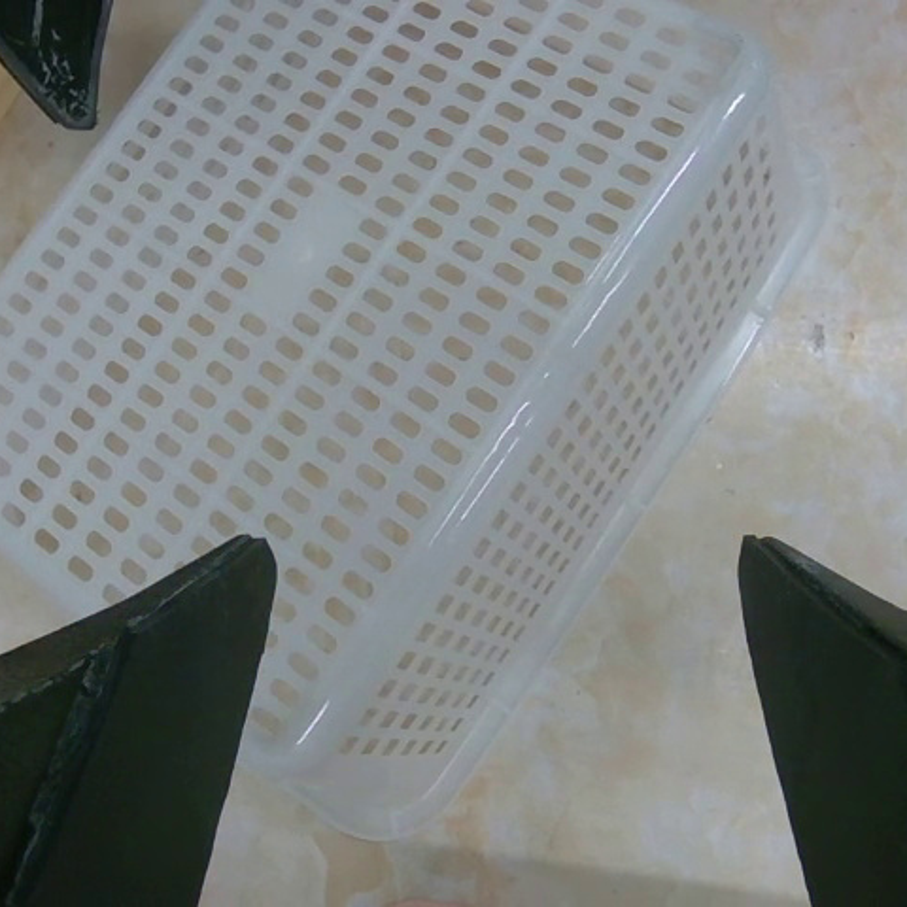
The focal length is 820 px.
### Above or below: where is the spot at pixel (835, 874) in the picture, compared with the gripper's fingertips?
Below.

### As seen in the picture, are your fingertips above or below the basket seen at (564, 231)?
Below.

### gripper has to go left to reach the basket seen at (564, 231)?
Nope.

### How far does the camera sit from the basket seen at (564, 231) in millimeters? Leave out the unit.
257

